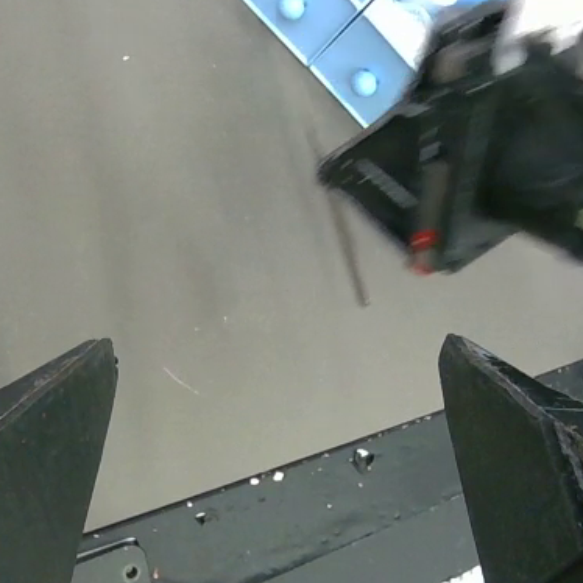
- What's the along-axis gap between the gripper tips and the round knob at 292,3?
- 33.1 cm
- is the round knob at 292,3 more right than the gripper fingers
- Yes
